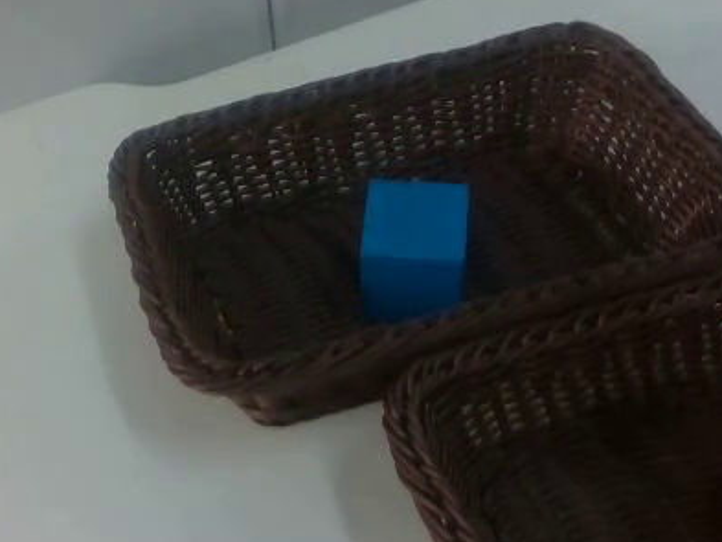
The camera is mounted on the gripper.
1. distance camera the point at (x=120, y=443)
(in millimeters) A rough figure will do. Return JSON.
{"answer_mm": 538}
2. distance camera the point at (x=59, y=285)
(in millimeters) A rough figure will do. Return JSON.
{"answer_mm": 616}
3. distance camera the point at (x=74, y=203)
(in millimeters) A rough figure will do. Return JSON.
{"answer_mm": 665}
